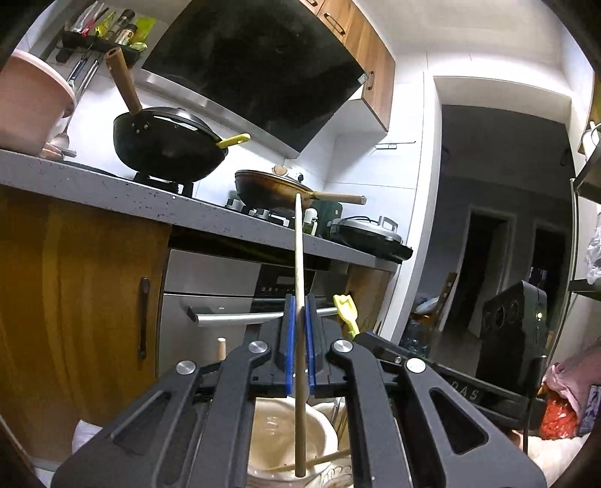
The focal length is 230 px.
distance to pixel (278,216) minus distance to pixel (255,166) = -245 millimetres
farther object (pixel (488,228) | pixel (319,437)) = pixel (488,228)
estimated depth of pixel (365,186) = 1272 millimetres
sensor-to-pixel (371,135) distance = 1280 millimetres
